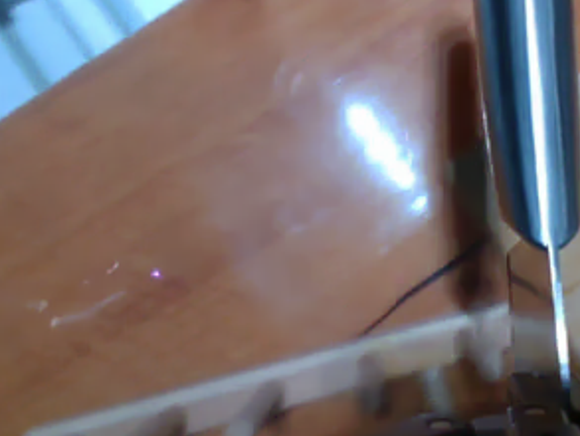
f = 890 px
camera range to point [4, 165] (inches): 15.4
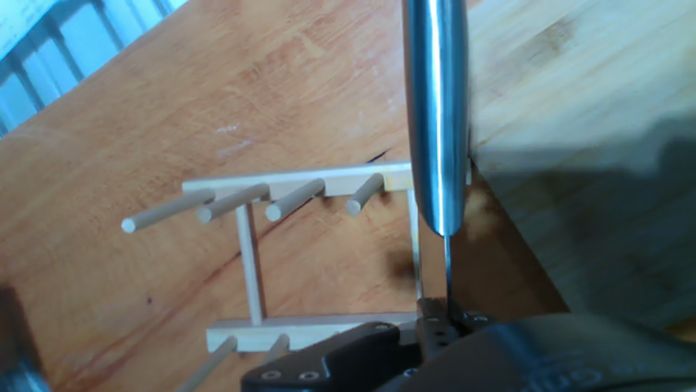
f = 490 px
camera range to point [561, 236] (inches): 12.9
